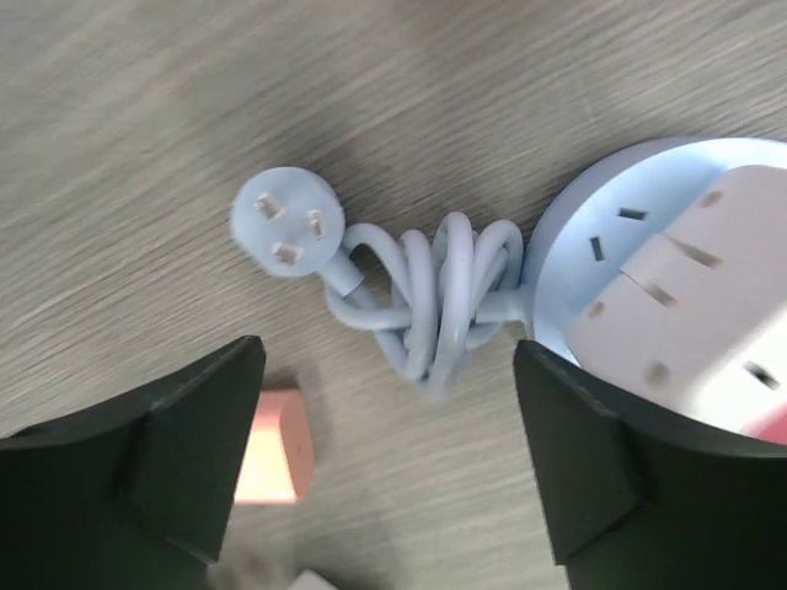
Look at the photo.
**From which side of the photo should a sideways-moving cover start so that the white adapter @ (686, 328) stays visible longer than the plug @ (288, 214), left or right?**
Left

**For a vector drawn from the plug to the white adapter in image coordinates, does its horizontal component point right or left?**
Right

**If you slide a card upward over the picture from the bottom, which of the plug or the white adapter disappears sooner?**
The white adapter

